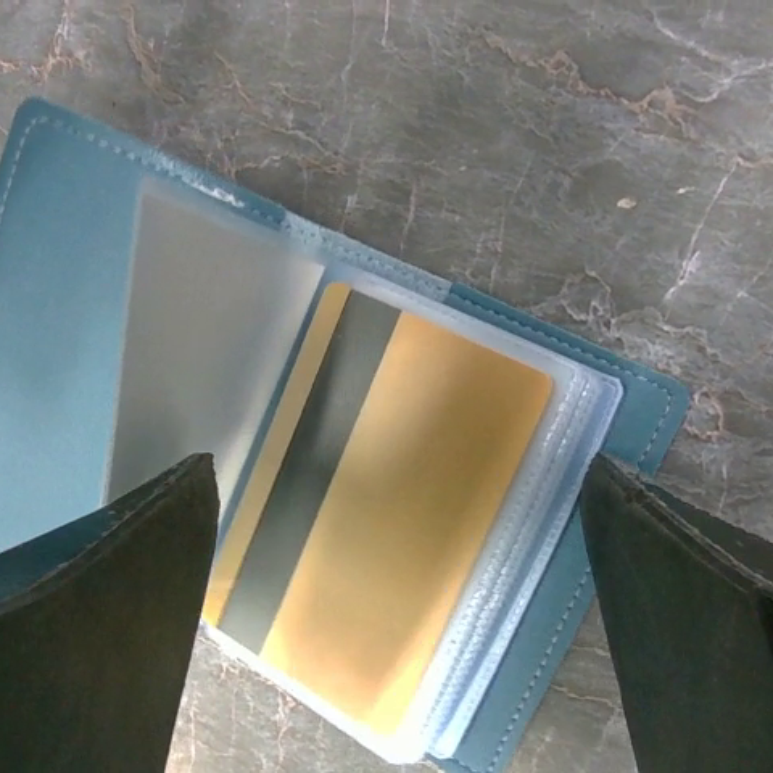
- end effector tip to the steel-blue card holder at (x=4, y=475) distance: 0.089 m
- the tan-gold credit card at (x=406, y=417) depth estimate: 0.146 m
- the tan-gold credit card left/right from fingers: Right: 0.002 m
